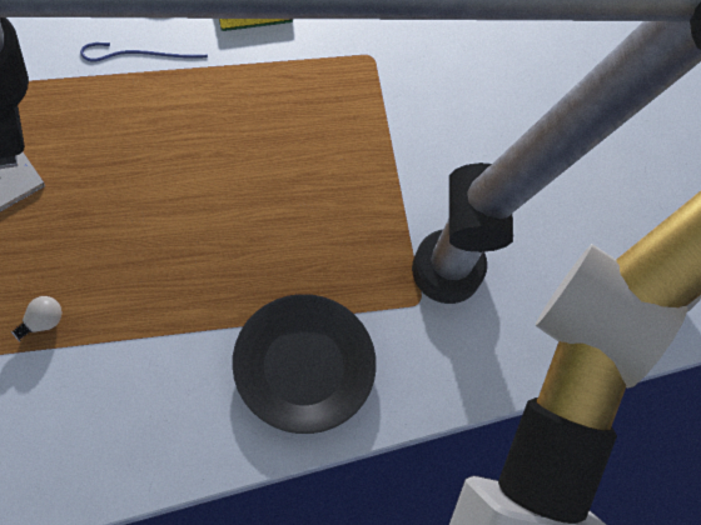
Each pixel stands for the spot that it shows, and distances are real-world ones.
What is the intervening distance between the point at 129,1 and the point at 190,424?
1.698 feet

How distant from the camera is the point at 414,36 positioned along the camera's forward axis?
1.180m

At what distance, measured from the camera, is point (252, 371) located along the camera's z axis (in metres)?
0.980

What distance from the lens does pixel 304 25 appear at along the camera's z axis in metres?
1.170

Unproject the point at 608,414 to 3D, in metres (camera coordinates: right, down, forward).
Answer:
(0.165, 0.097, 0.578)

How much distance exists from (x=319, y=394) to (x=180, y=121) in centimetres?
38.0

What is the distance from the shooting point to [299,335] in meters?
1.008

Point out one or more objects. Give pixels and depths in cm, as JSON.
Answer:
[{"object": "bulb", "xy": [39, 316], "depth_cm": 95.6}]

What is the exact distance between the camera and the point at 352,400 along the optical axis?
0.973m

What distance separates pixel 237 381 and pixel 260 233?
0.614ft

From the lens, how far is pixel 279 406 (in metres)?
0.971

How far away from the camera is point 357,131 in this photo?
3.666 feet

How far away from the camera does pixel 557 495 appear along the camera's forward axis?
57.3 cm

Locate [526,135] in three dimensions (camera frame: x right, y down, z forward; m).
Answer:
(0.152, -0.110, 0.776)
